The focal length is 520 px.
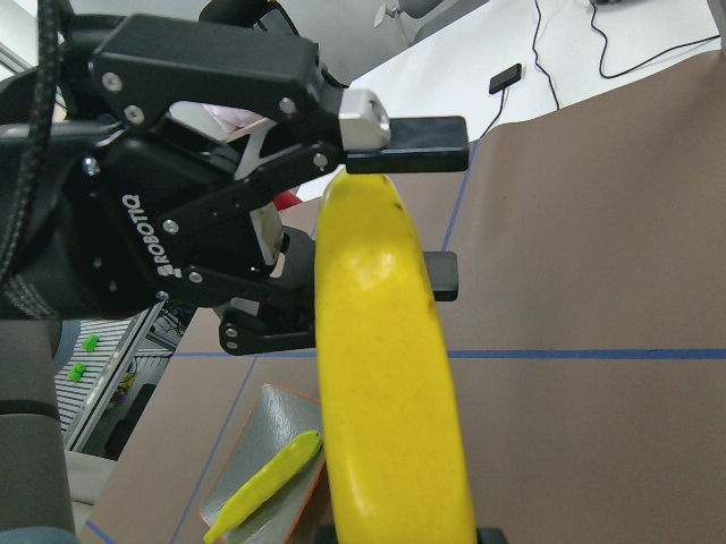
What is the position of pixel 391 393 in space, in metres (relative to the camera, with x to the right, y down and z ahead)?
(0.008, 0.033, 0.139)

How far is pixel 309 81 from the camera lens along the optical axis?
14.7 centimetres

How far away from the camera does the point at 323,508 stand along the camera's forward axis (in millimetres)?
661

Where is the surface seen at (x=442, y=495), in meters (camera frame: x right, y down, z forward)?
(0.020, 0.056, 0.130)

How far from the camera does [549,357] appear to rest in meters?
0.56

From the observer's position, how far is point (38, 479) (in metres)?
0.27

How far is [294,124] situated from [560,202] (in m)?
0.59

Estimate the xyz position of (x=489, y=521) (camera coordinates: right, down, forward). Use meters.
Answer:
(0.123, 0.246, 0.509)

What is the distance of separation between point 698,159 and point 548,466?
0.37m

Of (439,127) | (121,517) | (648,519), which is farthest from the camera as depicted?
(121,517)

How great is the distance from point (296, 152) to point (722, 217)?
51.3 cm

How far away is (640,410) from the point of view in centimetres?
46.9

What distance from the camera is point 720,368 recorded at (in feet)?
1.45

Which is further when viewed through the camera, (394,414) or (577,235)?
(577,235)

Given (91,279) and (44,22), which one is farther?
(91,279)

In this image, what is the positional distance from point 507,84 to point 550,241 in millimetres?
590

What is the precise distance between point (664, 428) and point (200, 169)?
1.466 feet

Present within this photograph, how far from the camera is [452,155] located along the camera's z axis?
0.16 metres

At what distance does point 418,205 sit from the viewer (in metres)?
0.90

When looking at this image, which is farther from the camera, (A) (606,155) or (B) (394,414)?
(A) (606,155)

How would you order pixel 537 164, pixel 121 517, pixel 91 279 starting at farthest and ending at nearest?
1. pixel 121 517
2. pixel 537 164
3. pixel 91 279

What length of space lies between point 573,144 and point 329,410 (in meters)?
0.68

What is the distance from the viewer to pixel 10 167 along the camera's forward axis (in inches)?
6.29
